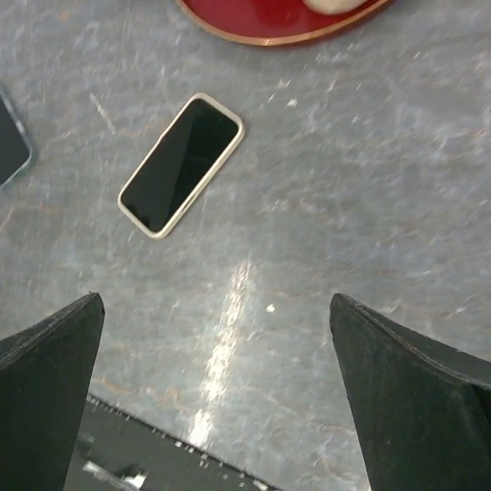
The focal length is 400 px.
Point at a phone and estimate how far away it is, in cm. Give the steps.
Position in the image: (206, 132)
Edge pixels: (135, 223), (224, 107)
Span in pixels = √((224 - 135)² + (223 - 107)²) = 146 px
True span ≈ 15.3 cm
Distance = focal length × true span / span in pixels = 400 × 15.3 / 146 = 41.9 cm
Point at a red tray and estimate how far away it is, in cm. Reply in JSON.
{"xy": [260, 23], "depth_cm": 41.5}
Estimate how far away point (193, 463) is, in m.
0.380
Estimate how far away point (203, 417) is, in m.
0.385
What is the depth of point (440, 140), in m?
0.343
